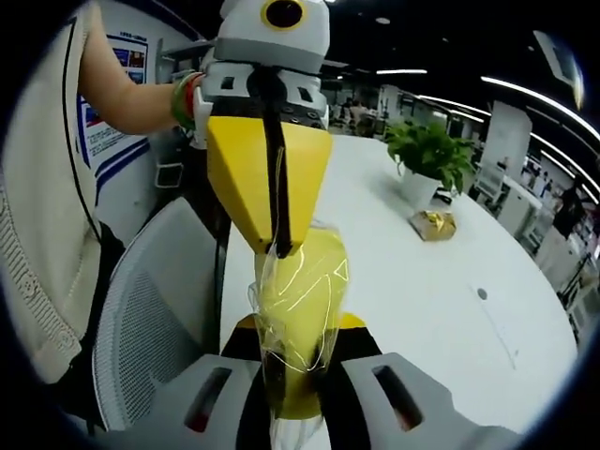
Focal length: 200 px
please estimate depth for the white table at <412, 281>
That's 15.0 in.
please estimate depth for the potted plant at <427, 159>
That's 19.3 in.
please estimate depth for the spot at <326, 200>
That's 25.7 in.
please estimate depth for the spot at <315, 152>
That's 2.8 in.
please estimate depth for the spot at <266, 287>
That's 2.6 in.
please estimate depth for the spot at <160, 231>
That's 10.4 in.
